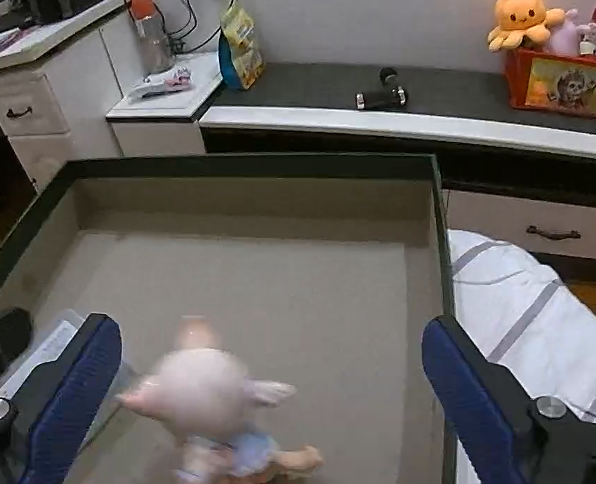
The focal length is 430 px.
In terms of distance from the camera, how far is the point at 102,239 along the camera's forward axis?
0.317 meters

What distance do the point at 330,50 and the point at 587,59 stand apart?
0.738m

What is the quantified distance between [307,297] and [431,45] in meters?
1.087

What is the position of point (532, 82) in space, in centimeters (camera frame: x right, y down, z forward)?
(57.6, -37.1, 88.7)

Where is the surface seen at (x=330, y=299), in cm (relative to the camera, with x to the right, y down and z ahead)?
(2.0, 3.4, 25.9)

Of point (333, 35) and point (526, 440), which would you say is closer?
point (526, 440)

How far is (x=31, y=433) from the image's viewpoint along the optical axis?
6.3 cm

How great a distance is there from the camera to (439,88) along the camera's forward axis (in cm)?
104.4

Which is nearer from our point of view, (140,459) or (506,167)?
(140,459)

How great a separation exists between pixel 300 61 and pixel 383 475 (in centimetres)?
125.7

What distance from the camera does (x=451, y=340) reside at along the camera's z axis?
99 mm

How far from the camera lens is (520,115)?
92.0 centimetres

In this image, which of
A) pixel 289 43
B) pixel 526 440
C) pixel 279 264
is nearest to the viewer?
pixel 526 440

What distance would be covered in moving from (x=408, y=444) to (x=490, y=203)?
897 mm

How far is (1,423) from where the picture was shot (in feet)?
0.203

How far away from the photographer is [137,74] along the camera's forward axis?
121.4cm

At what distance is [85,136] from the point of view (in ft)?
3.459

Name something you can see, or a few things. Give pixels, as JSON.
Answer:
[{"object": "blurred pink doll", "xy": [208, 399]}]
